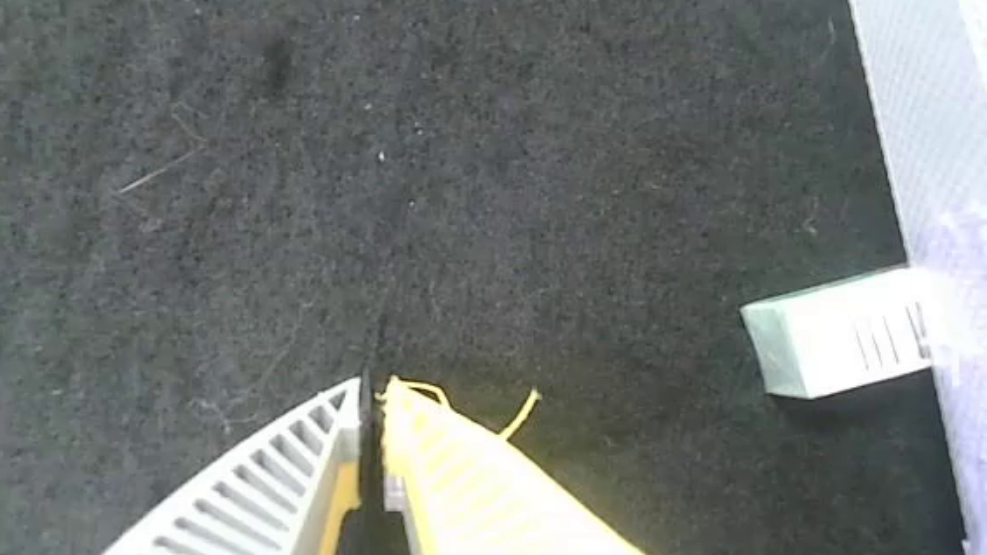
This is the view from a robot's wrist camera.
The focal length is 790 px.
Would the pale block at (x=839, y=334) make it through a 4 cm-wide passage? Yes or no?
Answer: yes
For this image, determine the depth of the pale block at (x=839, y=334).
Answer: 14.4 cm
